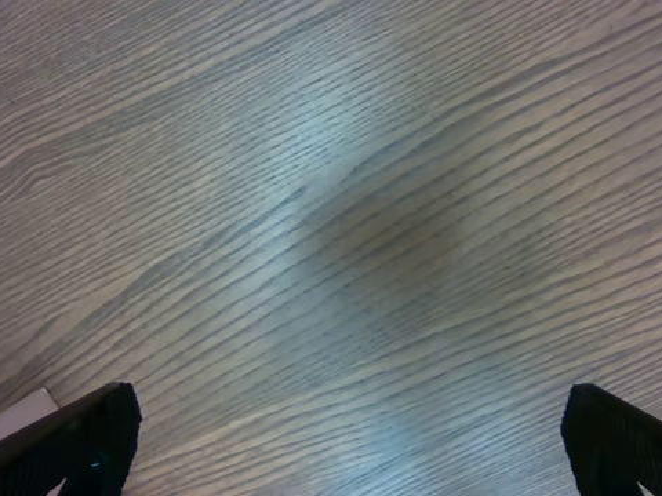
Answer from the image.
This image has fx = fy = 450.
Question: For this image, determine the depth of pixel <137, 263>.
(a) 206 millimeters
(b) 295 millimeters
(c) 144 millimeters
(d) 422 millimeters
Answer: b

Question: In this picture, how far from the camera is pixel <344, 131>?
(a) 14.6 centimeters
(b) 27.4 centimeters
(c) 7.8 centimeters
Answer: b

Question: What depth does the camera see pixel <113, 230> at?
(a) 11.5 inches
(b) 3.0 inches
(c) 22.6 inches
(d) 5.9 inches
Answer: a

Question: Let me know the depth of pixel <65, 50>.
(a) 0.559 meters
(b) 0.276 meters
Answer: b

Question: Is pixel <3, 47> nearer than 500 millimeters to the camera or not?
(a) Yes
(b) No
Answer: a

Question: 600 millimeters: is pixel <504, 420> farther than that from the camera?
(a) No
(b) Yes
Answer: a

